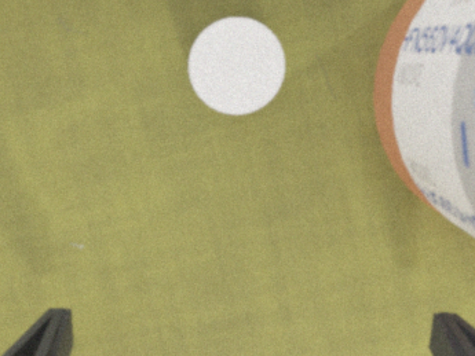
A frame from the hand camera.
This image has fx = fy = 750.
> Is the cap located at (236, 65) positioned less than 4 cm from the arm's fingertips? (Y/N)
N.
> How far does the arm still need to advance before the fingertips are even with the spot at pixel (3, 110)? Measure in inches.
About 0.7 in, forward only.
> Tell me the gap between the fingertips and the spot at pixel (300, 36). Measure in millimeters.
roughly 60 mm
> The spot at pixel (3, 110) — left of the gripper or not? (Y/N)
Y.
